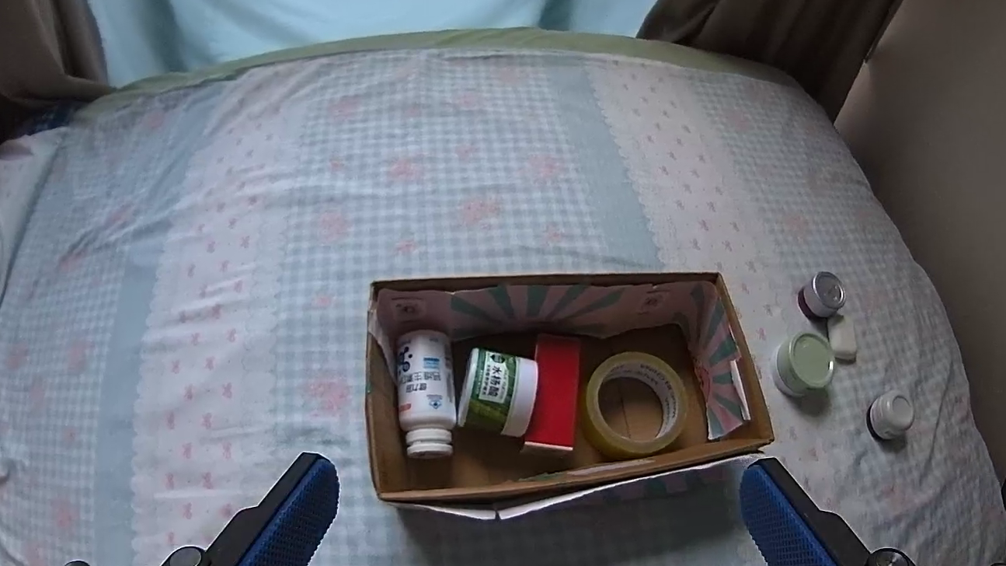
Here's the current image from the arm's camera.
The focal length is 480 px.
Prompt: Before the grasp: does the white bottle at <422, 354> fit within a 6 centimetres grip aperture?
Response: Yes.

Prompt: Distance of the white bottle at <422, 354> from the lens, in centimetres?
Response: 39.4

